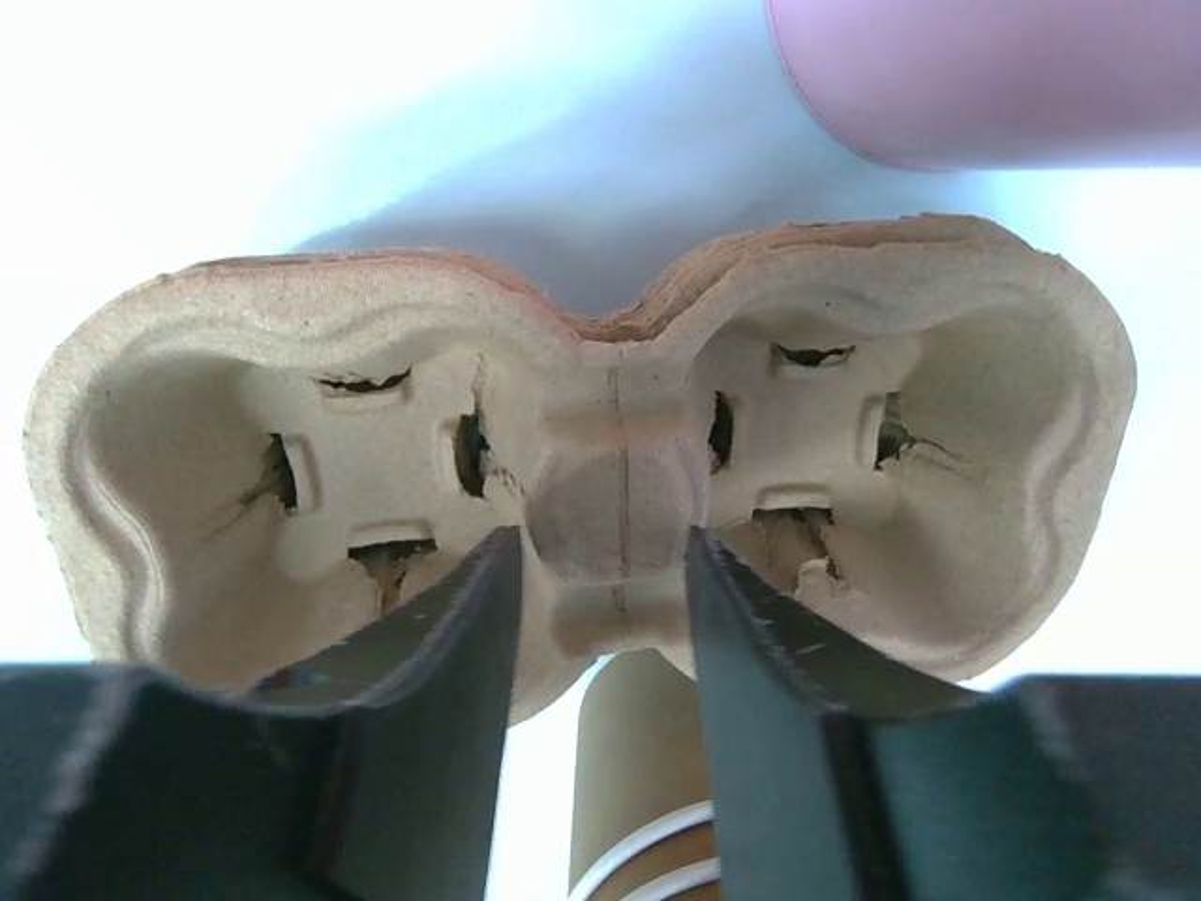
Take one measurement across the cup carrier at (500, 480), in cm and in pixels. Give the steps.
Physical size ≈ 21.1 cm
Edge pixels: (40, 510), (1121, 441)
Size in pixels = √((1121 − 40)² + (510 − 441)²) = 1083 px
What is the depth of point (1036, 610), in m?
0.16
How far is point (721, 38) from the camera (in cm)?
18.7
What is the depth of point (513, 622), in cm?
13.0
